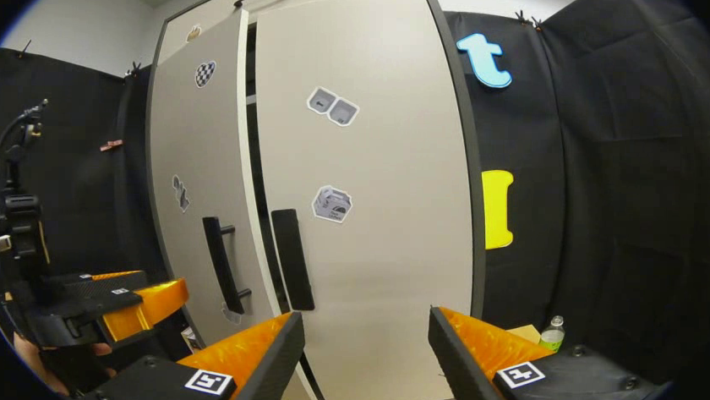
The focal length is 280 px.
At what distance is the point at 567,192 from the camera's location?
0.848 meters

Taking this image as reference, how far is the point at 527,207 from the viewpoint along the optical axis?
35.57 inches

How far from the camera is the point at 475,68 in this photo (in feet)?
2.786

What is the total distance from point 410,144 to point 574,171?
3.060 feet

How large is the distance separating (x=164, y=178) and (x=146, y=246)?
741mm

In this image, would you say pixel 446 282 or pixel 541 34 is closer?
pixel 446 282

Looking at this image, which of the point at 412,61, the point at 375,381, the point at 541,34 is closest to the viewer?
the point at 412,61

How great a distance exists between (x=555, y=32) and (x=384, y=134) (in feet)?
3.728

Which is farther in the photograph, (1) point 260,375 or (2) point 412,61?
(2) point 412,61

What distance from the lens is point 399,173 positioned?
1.033 ft

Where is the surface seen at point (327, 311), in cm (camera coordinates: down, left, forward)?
(17.8, 3.9, 34.9)

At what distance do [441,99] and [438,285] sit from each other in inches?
10.50

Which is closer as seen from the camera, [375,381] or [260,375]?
[260,375]

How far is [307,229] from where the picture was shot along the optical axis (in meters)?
0.335

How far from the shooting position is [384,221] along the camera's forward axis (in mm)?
323

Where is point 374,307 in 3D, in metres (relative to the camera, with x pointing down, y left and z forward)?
(0.165, -0.025, 0.340)

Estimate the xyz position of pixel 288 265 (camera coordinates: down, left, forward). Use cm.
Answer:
(9.7, 8.6, 33.4)

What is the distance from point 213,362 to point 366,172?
27.4 centimetres

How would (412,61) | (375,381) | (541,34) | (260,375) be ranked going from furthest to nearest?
1. (541,34)
2. (375,381)
3. (412,61)
4. (260,375)

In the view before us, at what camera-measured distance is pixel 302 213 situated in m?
0.334

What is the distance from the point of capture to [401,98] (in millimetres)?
304

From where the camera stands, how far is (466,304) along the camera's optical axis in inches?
12.62

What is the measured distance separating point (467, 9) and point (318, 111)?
45.13 inches
